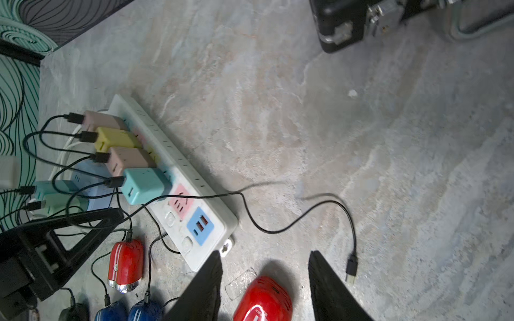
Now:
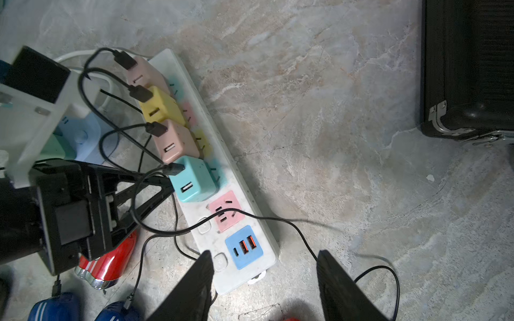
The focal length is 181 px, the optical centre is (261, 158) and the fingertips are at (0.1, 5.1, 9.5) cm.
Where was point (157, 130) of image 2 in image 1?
[102, 158]
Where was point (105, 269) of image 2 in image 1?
[125, 276]
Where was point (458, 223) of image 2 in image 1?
[395, 126]
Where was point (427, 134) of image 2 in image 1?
[331, 51]
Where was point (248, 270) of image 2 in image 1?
[207, 244]
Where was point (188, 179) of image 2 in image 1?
[130, 185]
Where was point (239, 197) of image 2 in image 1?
[186, 186]
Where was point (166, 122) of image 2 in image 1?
[109, 150]
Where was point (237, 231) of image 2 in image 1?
[193, 215]
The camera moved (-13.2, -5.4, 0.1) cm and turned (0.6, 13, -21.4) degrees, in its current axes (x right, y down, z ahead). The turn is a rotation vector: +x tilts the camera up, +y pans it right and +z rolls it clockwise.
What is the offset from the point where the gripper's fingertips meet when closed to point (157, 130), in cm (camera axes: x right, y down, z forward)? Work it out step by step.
Match in image 1: (102, 158)
Lens distortion: small
Corrected for the turn = (102, 158) rotated by (-0.6, -13, 21.4) degrees = (26, 77)
Shift in x = 26 − 157 = -131 px
Pixels from centre = 26 − 261 = -235 px
Depth = (focal length × move right − pixels from centre × move ahead) / shift = (181 × (-13.2) − (-235) × 0.1) / (-131) = (-2389.2 − (-23.5)) / (-131) = -2365.7 / (-131) = 18.1 cm
Right of the camera ≈ -10.4 cm
Down from the camera ≈ -2.6 cm
Offset = (right, down, depth) − fingertips = (-10.4, -2.6, 18.1) − (0.1, 5.1, 9.5) = (-10.5, -7.7, 8.6) cm
Would the fingertips close on that exact spot? no
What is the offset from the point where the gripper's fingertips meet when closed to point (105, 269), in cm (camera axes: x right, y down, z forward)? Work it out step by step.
Match in image 1: (125, 276)
Lens distortion: small
Corrected for the turn = (125, 276) rotated by (-0.6, -13, 21.4) degrees = (-4, 229)
Shift in x = -4 − 105 = -109 px
Pixels from centre = -4 − 261 = -265 px
Depth = (focal length × move right − pixels from centre × move ahead) / shift = (181 × (-13.2) − (-265) × 0.1) / (-109) = (-2389.2 − (-26.5)) / (-109) = -2362.7 / (-109) = 21.7 cm
Right of the camera ≈ -18.9 cm
Down from the camera ≈ 12.5 cm
Offset = (right, down, depth) − fingertips = (-18.9, 12.5, 21.7) − (0.1, 5.1, 9.5) = (-19.0, 7.4, 12.2) cm
Would the fingertips close on that exact spot? no
